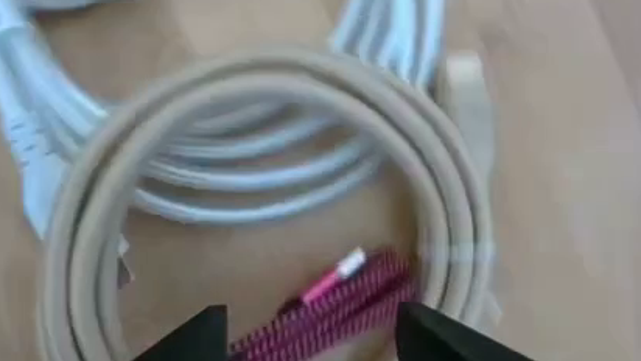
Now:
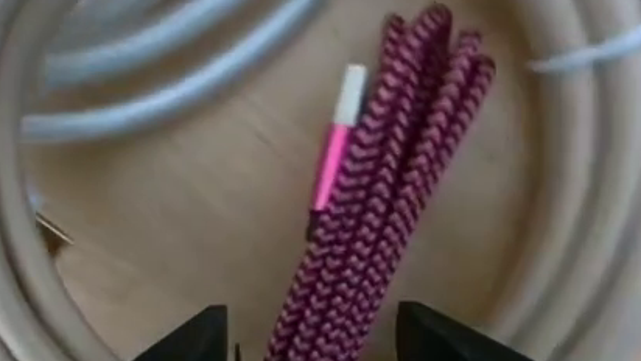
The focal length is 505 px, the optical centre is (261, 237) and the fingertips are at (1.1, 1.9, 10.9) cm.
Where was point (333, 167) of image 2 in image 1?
[323, 287]
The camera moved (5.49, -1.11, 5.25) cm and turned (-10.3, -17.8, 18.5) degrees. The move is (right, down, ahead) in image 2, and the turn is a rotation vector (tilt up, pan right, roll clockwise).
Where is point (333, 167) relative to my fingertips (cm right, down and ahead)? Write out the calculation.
Same point in image 1: (323, 287)
Lens distortion: small
With the camera's turn undone = (323, 287) rotated by (10.3, 17.8, -18.5) degrees = (491, 146)
Disparity in x = 491 - 333 = 158 px
Pixels from centre = 491 - 261 = 230 px
Depth = (focal length × move right - pixels from centre × move ahead) / disparity = (505 × 5.49 - 230 × 5.25) / 158 = (2772.45 - 1207.5) / 158 = 1564.95 / 158 = 9.9 cm
Right of the camera = (x - centre x) × depth / focal length = (333 - 261) × 9.9 / 505 = 1.4 cm
Down from the camera = (y - centre y) × depth / focal length = (167 - 237) × 9.9 / 505 = -1.4 cm
From the fingertips = (right, down, depth) - fingertips = (1.4, -1.4, 9.9) - (1.1, 1.9, 10.9) = (0.3, -3.3, -1.0) cm
Would closing now pinch that exact spot? no
